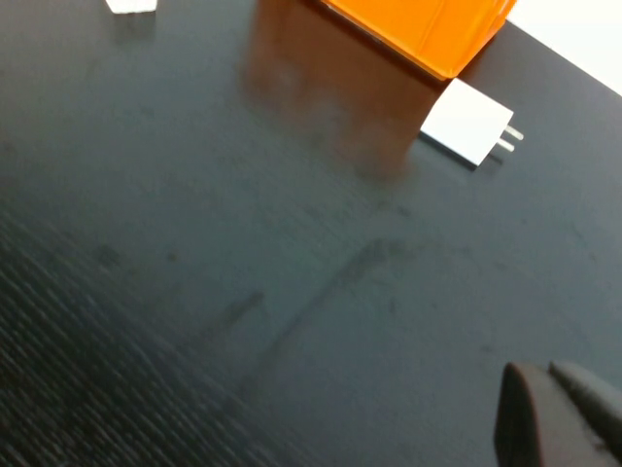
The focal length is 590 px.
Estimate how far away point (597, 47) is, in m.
0.575
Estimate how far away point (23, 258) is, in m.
0.308
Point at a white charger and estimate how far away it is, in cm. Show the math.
Pixel: (466, 123)
Endpoints: (457, 154), (492, 99)
Apparent span = √((492 − 457)² + (154 − 99)²) = 65 px
Actual span ≈ 4.8 cm
Distance = focal length × actual span / apparent span = 590 × 4.8 / 65 = 43.6 cm
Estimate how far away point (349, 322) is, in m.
0.342
